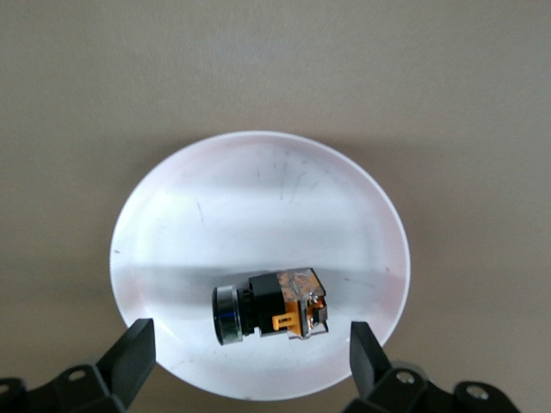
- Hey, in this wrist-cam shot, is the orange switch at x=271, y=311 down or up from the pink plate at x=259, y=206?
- Down
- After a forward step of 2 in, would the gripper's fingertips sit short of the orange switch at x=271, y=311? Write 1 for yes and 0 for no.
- 0
